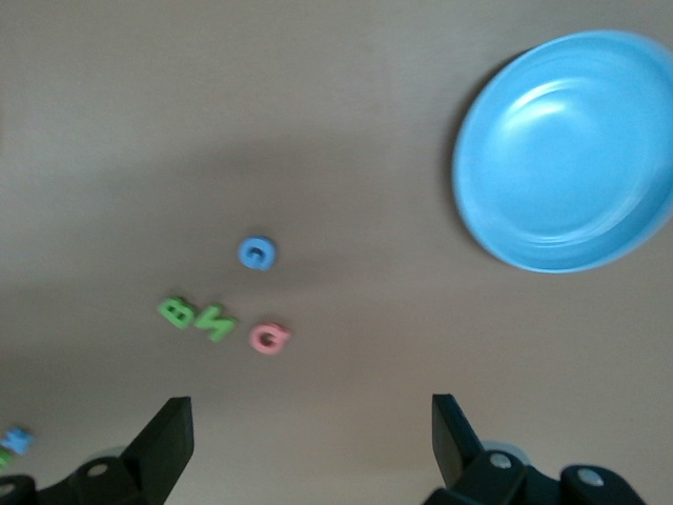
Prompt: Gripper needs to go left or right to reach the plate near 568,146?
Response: Right.

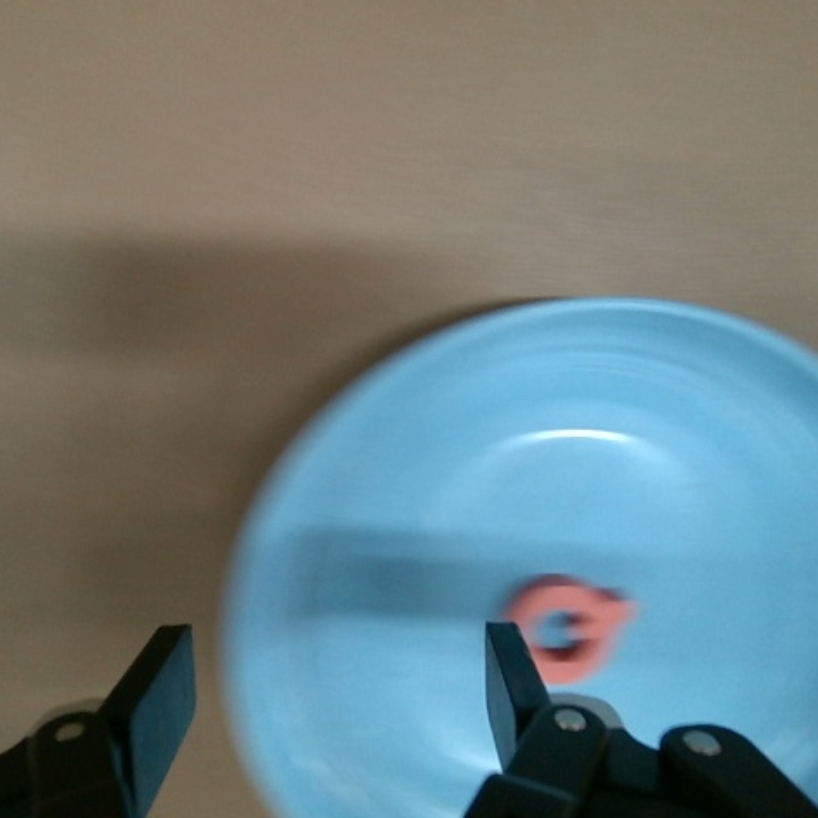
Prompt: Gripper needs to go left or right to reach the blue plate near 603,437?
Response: Right.

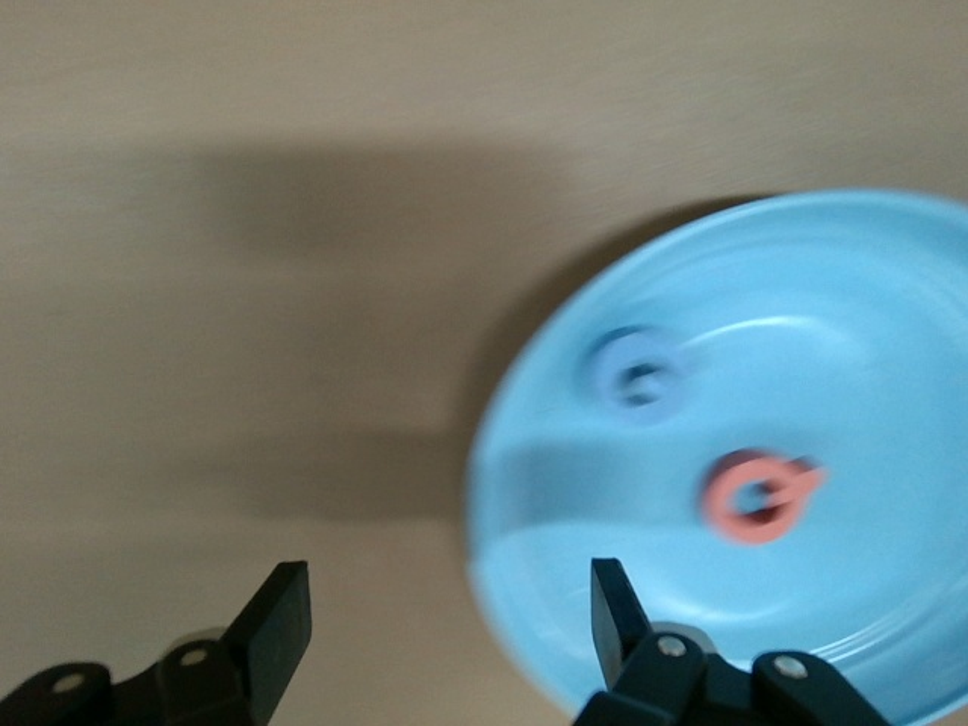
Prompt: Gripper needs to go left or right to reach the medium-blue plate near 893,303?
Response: Right.

